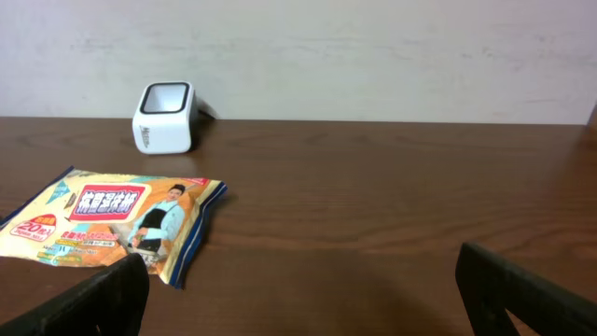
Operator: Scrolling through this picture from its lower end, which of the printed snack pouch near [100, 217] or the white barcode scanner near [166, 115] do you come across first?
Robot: the printed snack pouch
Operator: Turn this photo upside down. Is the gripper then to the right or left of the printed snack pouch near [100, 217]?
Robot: left
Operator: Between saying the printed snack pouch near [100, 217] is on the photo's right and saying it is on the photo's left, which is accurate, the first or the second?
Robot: the second
